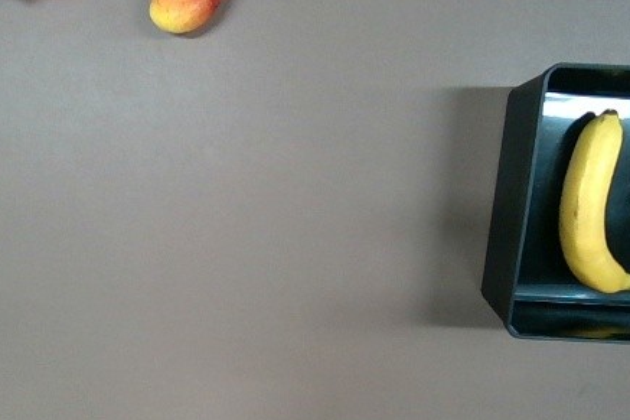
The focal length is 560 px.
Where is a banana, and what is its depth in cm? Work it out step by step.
Location: (594, 267)
Edge pixels: (582, 130), (609, 292)
Apparent span = √((609 - 582)² + (292 - 130)²) = 164 px
Real span ≈ 16.7 cm
Distance from the camera = focal length · real span / apparent span = 560 · 16.7 / 164 = 57.0 cm
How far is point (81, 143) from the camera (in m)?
0.588
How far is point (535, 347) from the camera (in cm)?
62.9
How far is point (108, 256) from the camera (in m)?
0.617
